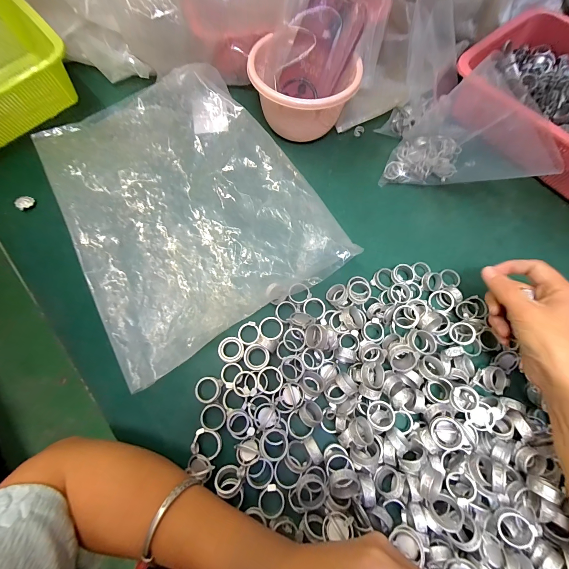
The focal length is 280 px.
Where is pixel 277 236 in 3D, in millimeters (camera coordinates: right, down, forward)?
(-9, -60, 343)

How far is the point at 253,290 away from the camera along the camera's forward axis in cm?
33.5

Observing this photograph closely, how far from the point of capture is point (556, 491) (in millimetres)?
247

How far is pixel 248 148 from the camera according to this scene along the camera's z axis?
378 millimetres

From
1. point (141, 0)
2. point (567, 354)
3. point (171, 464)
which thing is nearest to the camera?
point (567, 354)

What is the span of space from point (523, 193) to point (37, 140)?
0.702 m

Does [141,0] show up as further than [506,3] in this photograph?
No

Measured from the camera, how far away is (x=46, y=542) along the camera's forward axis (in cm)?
18.8

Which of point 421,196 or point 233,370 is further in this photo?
point 421,196

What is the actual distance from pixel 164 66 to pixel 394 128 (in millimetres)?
346

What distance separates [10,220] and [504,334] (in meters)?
0.576

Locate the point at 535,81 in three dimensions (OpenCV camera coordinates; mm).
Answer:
(371, -300, 418)

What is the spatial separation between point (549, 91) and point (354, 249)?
389 millimetres

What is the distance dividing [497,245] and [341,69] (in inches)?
12.48

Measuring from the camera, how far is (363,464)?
26.4 cm

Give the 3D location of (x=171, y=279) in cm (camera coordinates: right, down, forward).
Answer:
(-13.8, -0.6, 34.0)

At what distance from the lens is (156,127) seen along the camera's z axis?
40.3 centimetres

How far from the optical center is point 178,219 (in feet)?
1.216

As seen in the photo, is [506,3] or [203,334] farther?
[506,3]

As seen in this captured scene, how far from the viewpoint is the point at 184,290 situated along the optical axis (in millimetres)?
335

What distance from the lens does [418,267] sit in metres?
0.359

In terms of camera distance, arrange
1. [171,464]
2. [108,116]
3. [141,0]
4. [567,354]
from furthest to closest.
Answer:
[108,116] > [141,0] > [171,464] > [567,354]

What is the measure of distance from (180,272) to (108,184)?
0.168m
